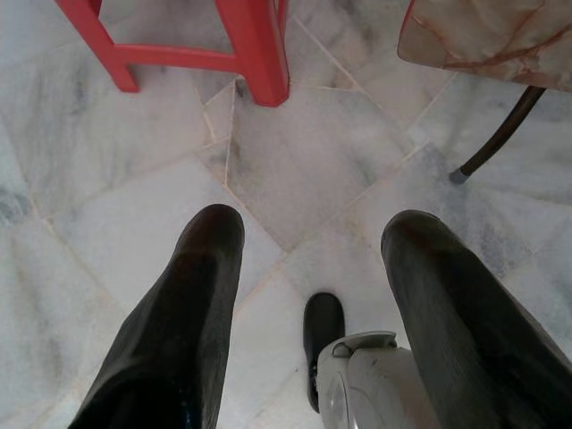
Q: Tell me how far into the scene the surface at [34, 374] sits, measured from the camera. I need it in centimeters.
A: ~65.8cm
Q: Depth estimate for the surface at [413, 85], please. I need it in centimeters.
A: ~69.0cm
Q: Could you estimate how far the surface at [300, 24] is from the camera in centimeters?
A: ~71.6cm
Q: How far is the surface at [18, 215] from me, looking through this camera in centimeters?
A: ~69.5cm
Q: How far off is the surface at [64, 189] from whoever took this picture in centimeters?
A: ~69.6cm
